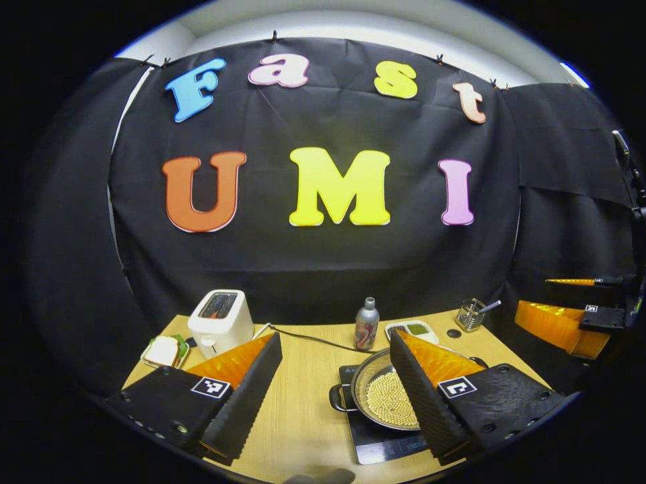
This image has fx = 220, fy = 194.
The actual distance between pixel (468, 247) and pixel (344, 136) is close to 72.5 cm.
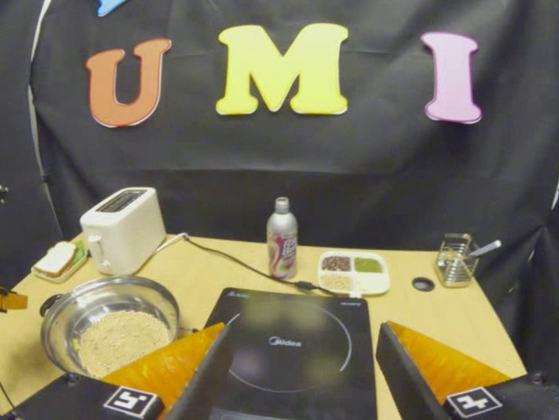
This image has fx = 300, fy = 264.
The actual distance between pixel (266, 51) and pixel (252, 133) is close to 25.6 cm.
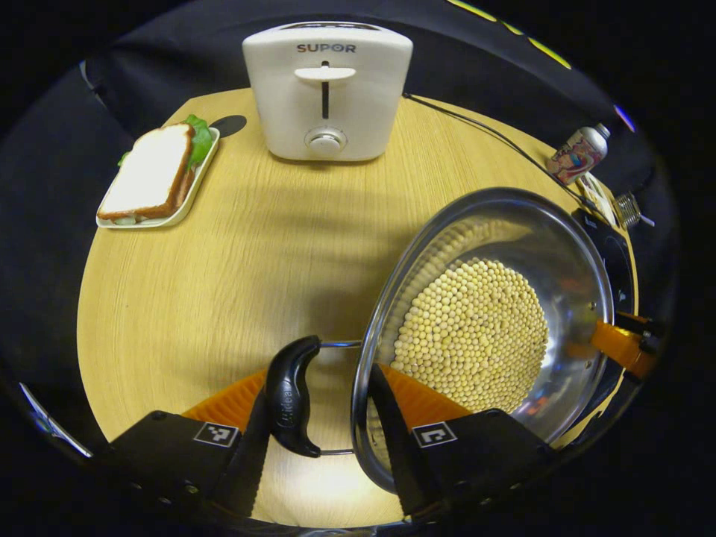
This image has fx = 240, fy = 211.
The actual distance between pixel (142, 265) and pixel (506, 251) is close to 34.1 cm.
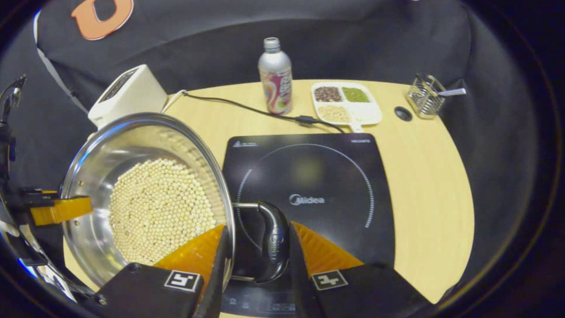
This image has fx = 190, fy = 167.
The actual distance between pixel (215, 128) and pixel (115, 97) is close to 27.2 cm.
